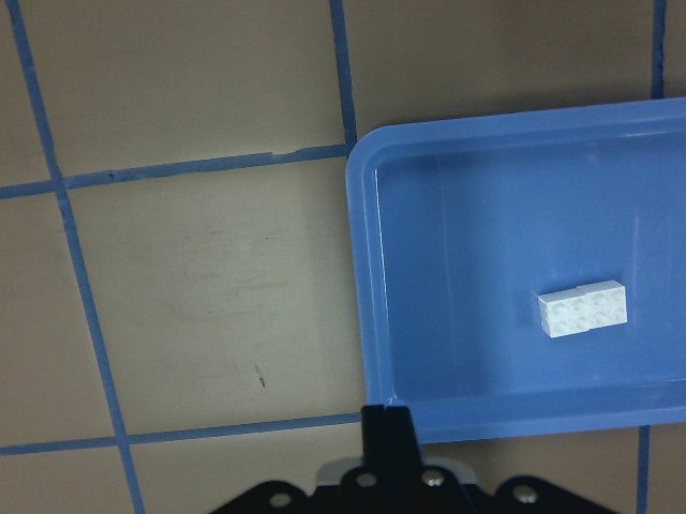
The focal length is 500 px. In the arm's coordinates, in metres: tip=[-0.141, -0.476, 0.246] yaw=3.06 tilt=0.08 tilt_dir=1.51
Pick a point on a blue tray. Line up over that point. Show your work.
Blue tray: at (479, 214)
Spot straight below the gripper: (363, 273)
Offset right in the image ≈ 0.097 m
Offset up in the image ≈ 0.042 m
Image right, in the arm's axes = (cos(yaw), sin(yaw)) = (cos(3.06), sin(3.06)) = (-0.997, 0.082)
Image up, in the arm's axes = (-sin(yaw), cos(yaw)) = (-0.082, -0.997)
Move = offset right × image right + offset up × image up = 0.097 × (-0.997, 0.082) + 0.042 × (-0.082, -0.997) = (-0.100, -0.034) m
Goal = tip + move = (-0.141, -0.476) + (-0.100, -0.034) = (-0.241, -0.510) m
Distance to move = √((-0.100)² + (-0.034)²) = 0.106 m
Lined up before the move (within 0.02 m)? 0.106 ≥ 0.02, so no
